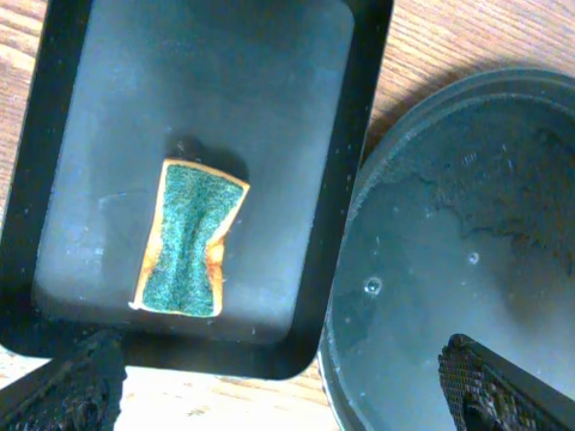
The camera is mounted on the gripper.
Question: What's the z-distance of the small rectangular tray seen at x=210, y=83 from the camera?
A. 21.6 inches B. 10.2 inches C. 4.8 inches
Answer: B.

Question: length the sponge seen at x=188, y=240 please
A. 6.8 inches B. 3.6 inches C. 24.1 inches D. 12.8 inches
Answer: B.

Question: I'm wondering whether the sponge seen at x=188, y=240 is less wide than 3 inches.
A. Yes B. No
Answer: A.

